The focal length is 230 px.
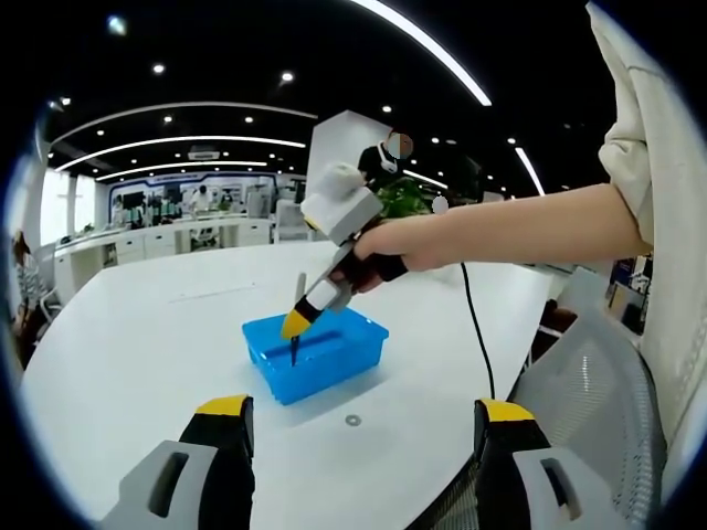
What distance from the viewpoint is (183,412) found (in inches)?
6.74

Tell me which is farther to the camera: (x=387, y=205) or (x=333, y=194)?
(x=387, y=205)

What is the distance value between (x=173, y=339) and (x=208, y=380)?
0.136 metres

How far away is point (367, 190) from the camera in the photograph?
0.215 metres

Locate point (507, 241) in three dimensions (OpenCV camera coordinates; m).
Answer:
(0.118, -0.039, 0.168)

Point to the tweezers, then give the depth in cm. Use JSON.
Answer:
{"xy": [295, 340], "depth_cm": 26.4}

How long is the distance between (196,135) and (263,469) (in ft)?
17.362

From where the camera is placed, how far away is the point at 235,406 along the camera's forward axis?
83mm

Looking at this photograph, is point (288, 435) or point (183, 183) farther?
point (183, 183)

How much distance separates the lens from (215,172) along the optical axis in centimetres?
401.5

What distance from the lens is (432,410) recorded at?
242 millimetres

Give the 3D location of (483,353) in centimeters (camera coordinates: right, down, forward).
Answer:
(20.3, 11.6, 35.9)

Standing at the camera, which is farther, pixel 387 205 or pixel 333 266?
pixel 387 205

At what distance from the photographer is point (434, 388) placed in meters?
0.280

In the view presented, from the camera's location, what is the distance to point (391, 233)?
0.209m

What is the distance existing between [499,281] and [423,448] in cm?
88.6

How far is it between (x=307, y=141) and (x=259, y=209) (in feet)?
7.154

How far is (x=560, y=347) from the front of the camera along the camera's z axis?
24.9 cm
